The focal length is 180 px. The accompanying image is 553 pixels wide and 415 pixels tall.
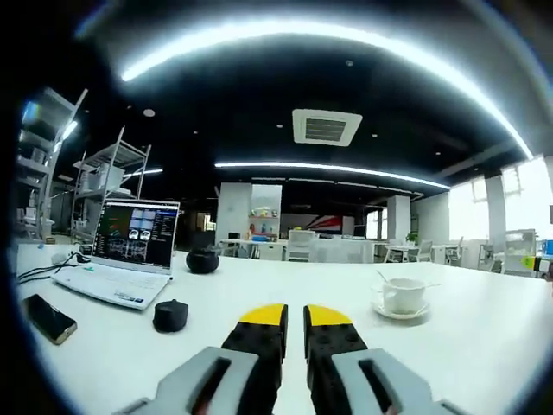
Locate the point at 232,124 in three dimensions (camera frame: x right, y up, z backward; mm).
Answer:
(-936, 1551, -2493)

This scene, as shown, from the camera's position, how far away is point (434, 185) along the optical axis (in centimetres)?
419.5

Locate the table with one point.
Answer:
(484, 346)

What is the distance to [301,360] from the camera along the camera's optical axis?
19.0cm

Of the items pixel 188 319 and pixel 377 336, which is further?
pixel 188 319

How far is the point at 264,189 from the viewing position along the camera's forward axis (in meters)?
4.28

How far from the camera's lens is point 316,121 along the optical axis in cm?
221.7

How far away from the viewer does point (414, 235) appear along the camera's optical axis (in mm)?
3950

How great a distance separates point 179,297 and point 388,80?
2456 millimetres

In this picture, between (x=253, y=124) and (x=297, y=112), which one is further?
(x=253, y=124)

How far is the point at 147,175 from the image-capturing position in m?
4.21

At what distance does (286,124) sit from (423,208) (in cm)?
556.2

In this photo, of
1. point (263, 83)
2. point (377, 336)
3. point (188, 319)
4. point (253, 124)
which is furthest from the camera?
point (253, 124)

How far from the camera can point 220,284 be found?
502mm

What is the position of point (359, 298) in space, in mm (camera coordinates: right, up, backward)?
(186, -207, -438)

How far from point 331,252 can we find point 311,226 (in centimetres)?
400.0

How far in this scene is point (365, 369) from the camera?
0.153 feet

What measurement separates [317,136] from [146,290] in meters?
2.84
